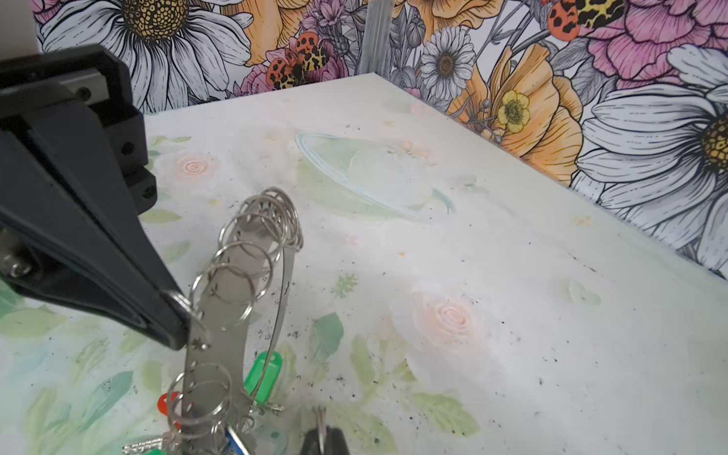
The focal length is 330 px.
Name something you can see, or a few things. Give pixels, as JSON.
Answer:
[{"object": "upright keyring", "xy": [219, 324]}]

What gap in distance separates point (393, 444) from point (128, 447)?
7.62 inches

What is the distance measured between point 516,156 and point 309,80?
454 mm

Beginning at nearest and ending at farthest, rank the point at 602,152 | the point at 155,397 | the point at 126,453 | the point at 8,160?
the point at 8,160, the point at 126,453, the point at 155,397, the point at 602,152

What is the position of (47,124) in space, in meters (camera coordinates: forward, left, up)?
(0.096, 0.100, 0.031)

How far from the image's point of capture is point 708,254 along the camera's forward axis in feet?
1.58

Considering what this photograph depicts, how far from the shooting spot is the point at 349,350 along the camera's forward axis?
0.955ft

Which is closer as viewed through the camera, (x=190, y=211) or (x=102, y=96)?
(x=102, y=96)

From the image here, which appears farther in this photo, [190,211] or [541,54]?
[541,54]

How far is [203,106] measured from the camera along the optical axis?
57.7 centimetres

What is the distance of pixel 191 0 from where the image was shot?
545 mm

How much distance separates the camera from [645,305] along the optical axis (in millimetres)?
394

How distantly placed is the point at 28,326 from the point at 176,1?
505 millimetres

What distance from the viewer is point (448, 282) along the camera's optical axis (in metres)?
0.37

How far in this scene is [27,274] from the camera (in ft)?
0.35

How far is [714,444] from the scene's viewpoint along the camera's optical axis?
292 millimetres

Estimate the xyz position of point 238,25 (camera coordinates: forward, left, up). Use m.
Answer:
(0.609, 0.232, 0.340)

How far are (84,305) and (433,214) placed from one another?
0.40 metres
